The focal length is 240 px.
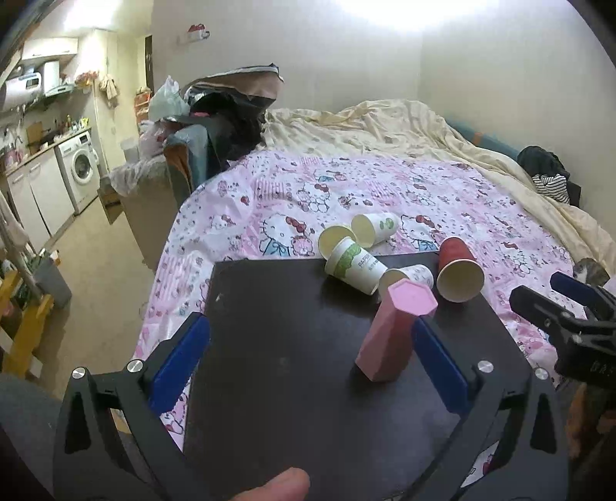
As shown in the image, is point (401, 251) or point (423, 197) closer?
point (401, 251)

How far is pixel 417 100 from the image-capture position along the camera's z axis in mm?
1391

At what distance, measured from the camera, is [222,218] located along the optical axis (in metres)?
0.511

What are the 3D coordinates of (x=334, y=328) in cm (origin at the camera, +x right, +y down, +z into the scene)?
(3.5, 11.3, 31.7)

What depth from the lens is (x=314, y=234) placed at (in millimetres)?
504

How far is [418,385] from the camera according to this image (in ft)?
0.797

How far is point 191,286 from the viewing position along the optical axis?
0.357 m

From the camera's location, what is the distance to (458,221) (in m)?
0.560

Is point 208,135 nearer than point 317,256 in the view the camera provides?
No

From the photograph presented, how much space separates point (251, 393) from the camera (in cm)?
23.4

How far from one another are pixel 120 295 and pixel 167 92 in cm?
104.6

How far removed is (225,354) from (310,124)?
4.809 feet

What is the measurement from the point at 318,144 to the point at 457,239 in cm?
90.3

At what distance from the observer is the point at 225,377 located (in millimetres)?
245

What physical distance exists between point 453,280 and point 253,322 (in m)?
0.326

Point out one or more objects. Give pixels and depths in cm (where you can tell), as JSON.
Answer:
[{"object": "washing machine", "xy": [81, 170]}, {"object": "black board", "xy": [293, 347], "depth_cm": 29.0}, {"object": "red cup", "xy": [458, 270], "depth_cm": 33.3}, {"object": "cream duvet", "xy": [404, 127], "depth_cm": 134.8}, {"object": "pink hexagonal cup", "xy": [393, 332], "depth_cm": 20.4}]

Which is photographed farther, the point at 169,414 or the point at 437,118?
the point at 437,118

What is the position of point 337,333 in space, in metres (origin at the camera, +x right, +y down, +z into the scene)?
(0.039, 0.119, 0.310)
